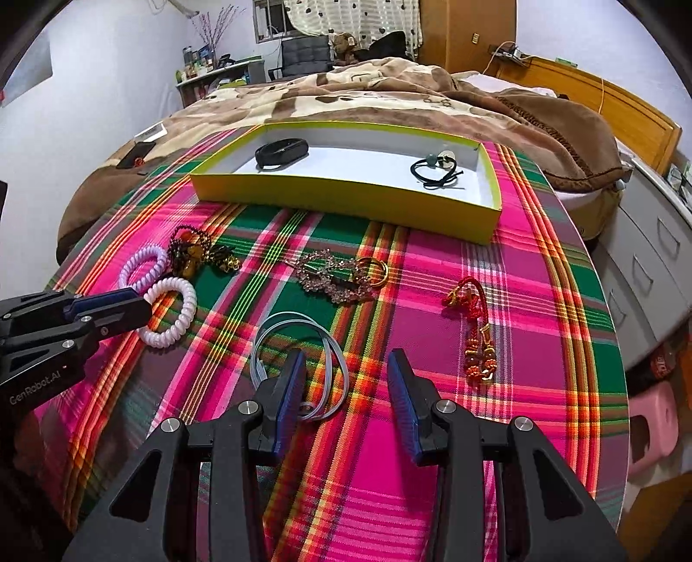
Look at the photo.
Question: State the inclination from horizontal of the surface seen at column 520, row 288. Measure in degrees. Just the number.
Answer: 0

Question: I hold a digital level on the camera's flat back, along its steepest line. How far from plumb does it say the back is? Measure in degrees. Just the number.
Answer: 50

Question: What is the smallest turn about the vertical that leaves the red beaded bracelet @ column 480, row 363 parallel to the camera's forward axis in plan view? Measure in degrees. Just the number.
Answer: 11

